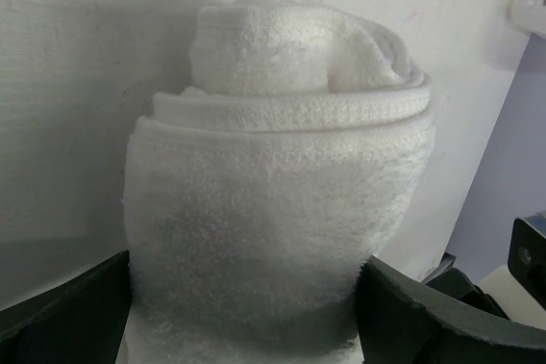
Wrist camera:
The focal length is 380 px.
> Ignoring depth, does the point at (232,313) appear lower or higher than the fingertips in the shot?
Lower
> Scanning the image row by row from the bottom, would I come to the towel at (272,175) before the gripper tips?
No
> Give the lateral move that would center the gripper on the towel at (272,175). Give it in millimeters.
Right: 11 millimeters
